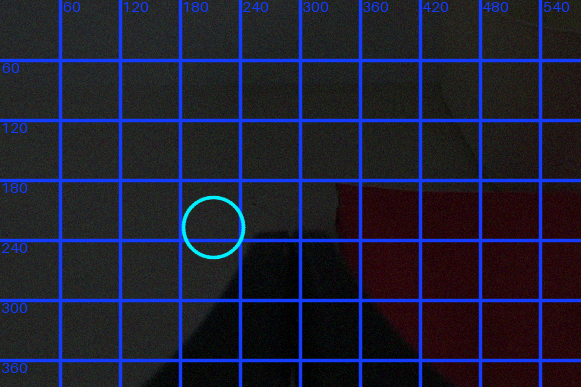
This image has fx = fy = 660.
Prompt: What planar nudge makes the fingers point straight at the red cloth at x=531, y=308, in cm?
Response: Right by 14.1 centimeters and down by 17.6 centimeters.

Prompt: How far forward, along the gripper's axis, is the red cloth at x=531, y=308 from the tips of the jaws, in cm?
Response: Roughly 22.1 centimeters.

